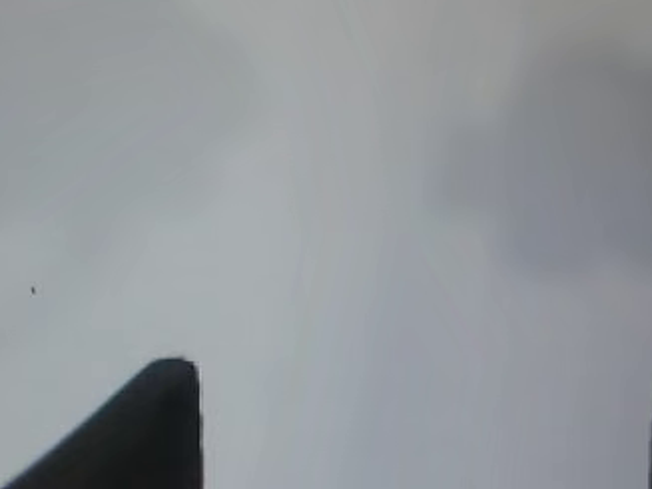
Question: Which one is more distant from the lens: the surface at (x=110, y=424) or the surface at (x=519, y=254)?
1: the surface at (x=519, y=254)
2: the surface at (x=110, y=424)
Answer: 1

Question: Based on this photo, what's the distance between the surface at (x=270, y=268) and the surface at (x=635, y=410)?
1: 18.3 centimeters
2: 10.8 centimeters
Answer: 2

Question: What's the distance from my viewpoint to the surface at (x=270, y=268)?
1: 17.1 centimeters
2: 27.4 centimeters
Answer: 2

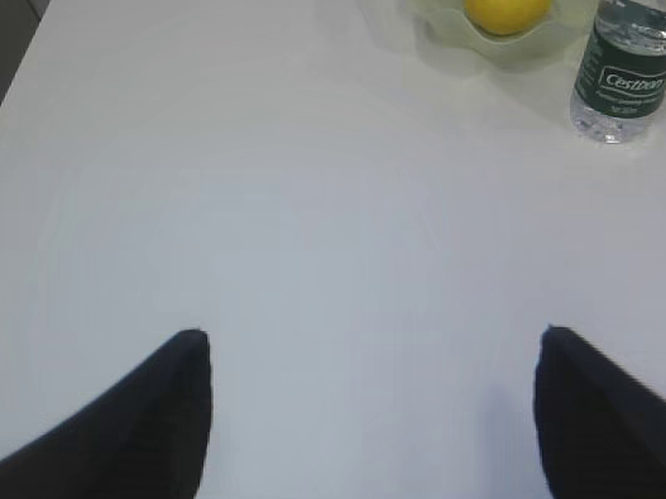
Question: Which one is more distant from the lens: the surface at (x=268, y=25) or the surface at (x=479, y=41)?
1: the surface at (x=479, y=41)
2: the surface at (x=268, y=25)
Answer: 2

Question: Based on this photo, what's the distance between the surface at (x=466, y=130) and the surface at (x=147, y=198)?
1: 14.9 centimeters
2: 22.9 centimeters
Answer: 2

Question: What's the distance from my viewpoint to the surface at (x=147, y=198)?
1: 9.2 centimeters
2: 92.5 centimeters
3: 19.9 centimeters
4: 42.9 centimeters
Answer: 4

